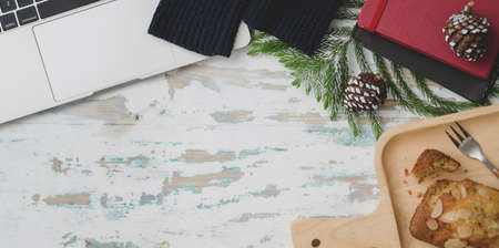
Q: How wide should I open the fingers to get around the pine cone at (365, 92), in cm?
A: 4.2 centimeters
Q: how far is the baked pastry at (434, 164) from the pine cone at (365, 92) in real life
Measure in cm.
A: 10.5 centimeters
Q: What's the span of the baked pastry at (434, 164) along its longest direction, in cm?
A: 4.9 centimeters
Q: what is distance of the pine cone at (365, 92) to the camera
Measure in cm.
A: 62.0 centimeters
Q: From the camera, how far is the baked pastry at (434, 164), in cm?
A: 60.9 centimeters
